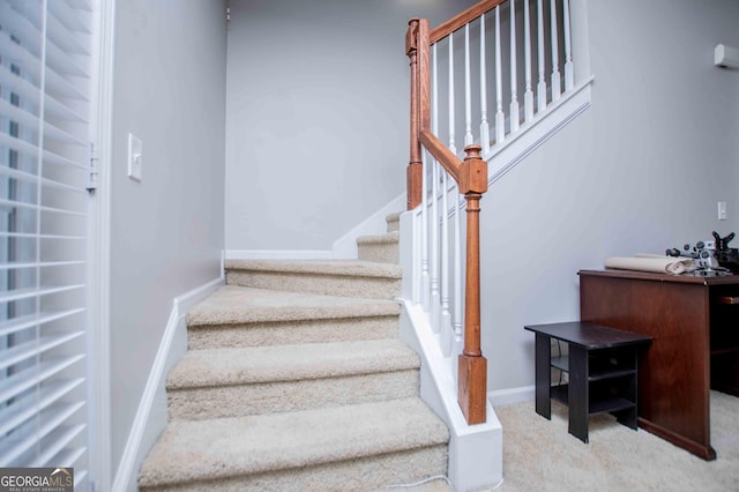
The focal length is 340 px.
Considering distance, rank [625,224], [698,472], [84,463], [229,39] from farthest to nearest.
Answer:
[229,39] > [625,224] > [698,472] > [84,463]

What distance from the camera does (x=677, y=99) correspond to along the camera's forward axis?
2154 mm

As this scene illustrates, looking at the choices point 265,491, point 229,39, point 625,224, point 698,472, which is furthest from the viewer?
point 229,39

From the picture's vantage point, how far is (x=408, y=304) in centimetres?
146

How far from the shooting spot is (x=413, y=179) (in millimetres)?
1712

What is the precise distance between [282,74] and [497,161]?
1.68 metres

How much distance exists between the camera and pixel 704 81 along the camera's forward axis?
224cm

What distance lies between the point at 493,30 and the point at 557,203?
175cm

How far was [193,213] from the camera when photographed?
5.22ft

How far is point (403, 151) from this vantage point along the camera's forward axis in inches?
107

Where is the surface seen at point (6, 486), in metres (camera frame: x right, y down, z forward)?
(-0.69, 0.46, 0.64)

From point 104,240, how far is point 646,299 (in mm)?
2077

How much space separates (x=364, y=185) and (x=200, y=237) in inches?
51.6

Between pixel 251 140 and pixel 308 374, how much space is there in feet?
5.93

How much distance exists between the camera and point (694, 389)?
1.37 metres

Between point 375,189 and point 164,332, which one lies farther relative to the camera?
point 375,189

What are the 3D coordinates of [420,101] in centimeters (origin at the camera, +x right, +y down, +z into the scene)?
(26, -73, 171)

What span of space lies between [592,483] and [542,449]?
200 millimetres

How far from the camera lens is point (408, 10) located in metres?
2.73

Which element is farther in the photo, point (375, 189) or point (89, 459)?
point (375, 189)

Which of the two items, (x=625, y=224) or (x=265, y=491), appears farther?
(x=625, y=224)

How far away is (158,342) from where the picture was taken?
1.14 meters

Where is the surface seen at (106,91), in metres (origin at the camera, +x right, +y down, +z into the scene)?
(-0.66, -0.39, 0.85)
